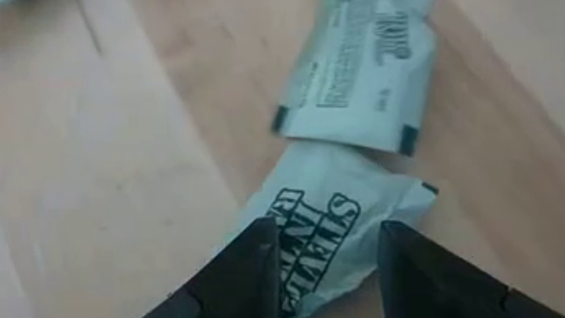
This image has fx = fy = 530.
How far away from the viewer does point [62, 97] sit? Answer in m. Answer: 0.118 m
Say how far point [206, 56] is from point [139, 77]. Answer in m. Answer: 0.016 m
how far away is point [293, 69] from point [193, 268]
Answer in m. Answer: 0.051 m
Next, the distance between point [88, 136] and point [62, 97]. Answer in m. Answer: 0.012 m
I want to know how far point [293, 69] is from the camera. Answer in m. Answer: 0.125 m
